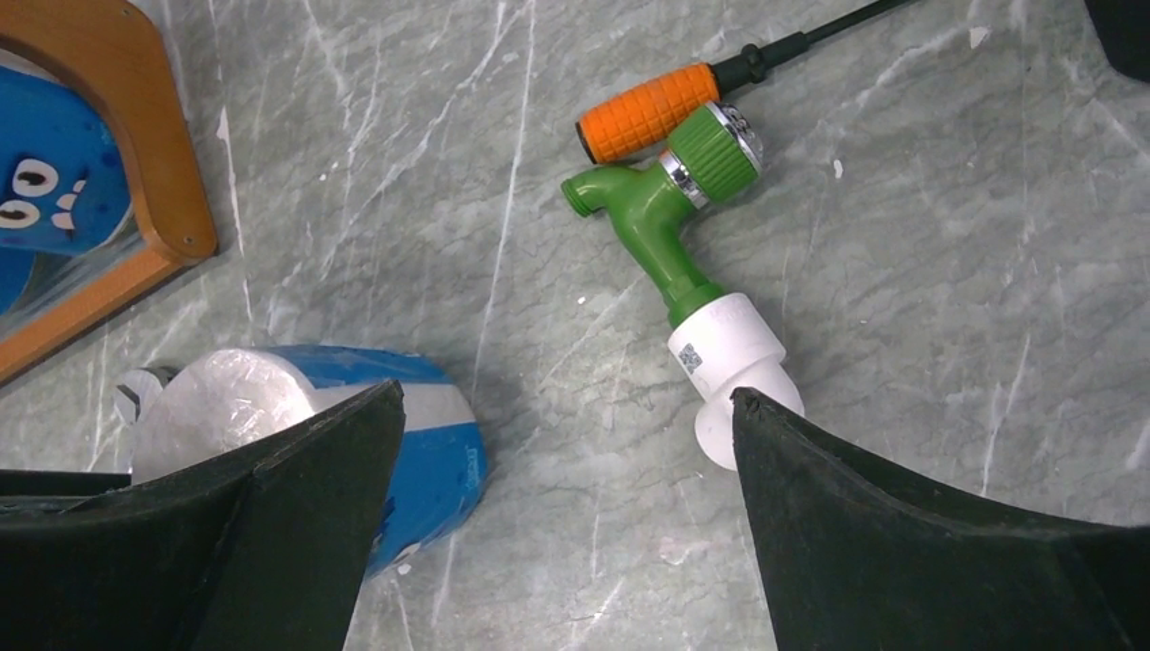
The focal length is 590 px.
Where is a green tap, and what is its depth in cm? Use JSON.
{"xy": [708, 166], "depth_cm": 23.9}
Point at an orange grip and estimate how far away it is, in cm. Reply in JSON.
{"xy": [632, 121], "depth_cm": 26.1}
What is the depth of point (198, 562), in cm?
7.3
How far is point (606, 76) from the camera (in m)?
0.29
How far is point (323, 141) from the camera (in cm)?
34.8
